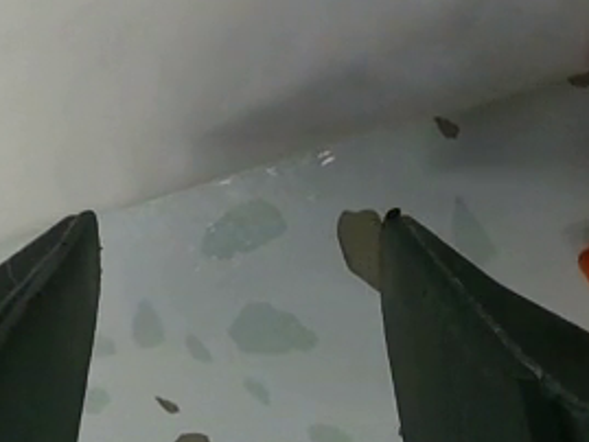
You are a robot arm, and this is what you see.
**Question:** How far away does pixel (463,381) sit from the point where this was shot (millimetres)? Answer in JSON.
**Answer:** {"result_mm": 97}

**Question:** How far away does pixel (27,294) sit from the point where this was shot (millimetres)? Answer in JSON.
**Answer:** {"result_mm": 105}

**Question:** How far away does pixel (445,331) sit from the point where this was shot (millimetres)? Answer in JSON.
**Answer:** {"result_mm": 105}

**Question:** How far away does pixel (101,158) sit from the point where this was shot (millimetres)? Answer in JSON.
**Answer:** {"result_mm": 182}

